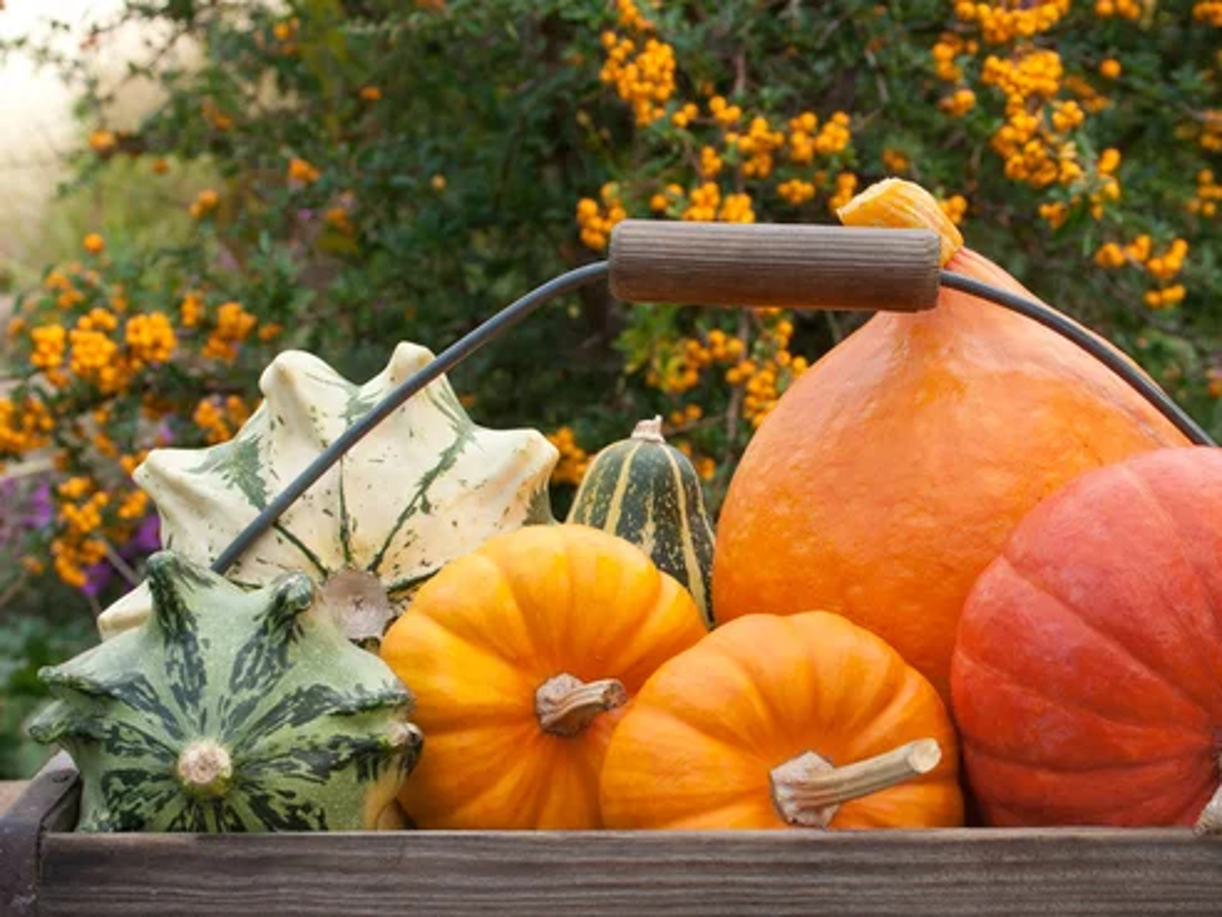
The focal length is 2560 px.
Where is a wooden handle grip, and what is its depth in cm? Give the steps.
Position in the image: (776, 264)
Edges: (612, 259), (937, 272)
Apparent span = √((937 - 612)² + (272 - 259)²) = 325 px
True span ≈ 10.6 cm
Distance from the camera = focal length · true span / apparent span = 2560 · 10.6 / 325 = 83.5 cm
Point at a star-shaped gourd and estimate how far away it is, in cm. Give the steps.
Position in the image: (358, 498)
Edges: (160, 513), (557, 458)
Apparent span = √((557 - 160)² + (513 - 458)²) = 401 px
True span ≈ 14.3 cm
Distance from the camera = focal length · true span / apparent span = 2560 · 14.3 / 401 = 91.3 cm
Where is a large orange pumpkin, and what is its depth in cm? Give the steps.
Position in the image: (915, 456)
Edges: (721, 620), (1049, 331)
Apparent span = √((1049 - 721)² + (620 - 331)²) = 437 px
True span ≈ 15.0 cm
Distance from the camera = focal length · true span / apparent span = 2560 · 15.0 / 437 = 87.9 cm
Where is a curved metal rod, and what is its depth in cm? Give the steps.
Position in the image: (592, 277)
Edges: (212, 567), (1136, 366)
Apparent span = √((1136 - 212)² + (567 - 366)²) = 946 px
True span ≈ 31.8 cm
Distance from the camera = focal length · true span / apparent span = 2560 · 31.8 / 946 = 86.1 cm
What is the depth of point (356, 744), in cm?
76.7
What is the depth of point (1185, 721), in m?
0.756
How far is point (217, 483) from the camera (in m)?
0.918
